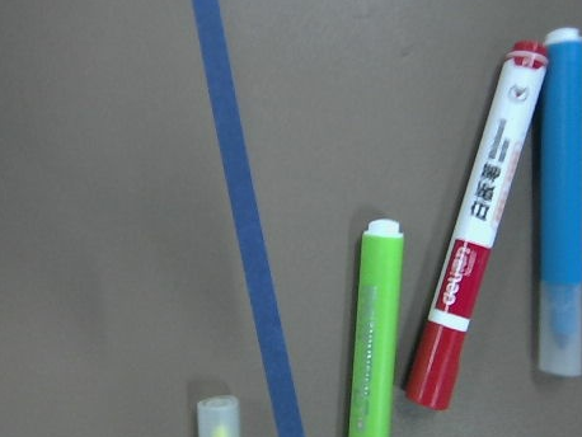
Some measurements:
Query: Report the point-to-point distance between the spot at pixel column 375, row 178 and the spot at pixel column 186, row 394.
(A) 1.3 cm (B) 11.2 cm (C) 5.5 cm (D) 2.7 cm
Result: (B) 11.2 cm
Query: Can you tell if the spot at pixel column 418, row 102 is more than 51 cm away from the camera?
(A) No (B) Yes
Result: (A) No
Query: What's the camera's distance to the spot at pixel column 538, row 32?
(A) 24.3 cm (B) 12.6 cm
Result: (A) 24.3 cm
Query: Are the camera and the spot at pixel column 544, row 249 separated by more than 53 cm?
(A) No (B) Yes
Result: (A) No
Query: what's the real distance the spot at pixel column 538, row 32 to the spot at pixel column 383, row 414
(A) 8.9 cm (B) 55.8 cm (C) 30.3 cm (D) 16.4 cm
Result: (D) 16.4 cm
Query: Does the spot at pixel column 186, row 394 lie beyond 10 cm of the camera?
(A) No (B) Yes
Result: (B) Yes
Query: How far from the camera would you say the spot at pixel column 383, row 414 is?
(A) 15.3 cm (B) 22.5 cm (C) 10.4 cm
Result: (B) 22.5 cm
Query: Quick check: how far is the spot at pixel column 418, row 102 from the spot at pixel column 145, row 83?
(A) 7.0 cm (B) 25.5 cm (C) 16.6 cm (D) 10.8 cm
Result: (D) 10.8 cm
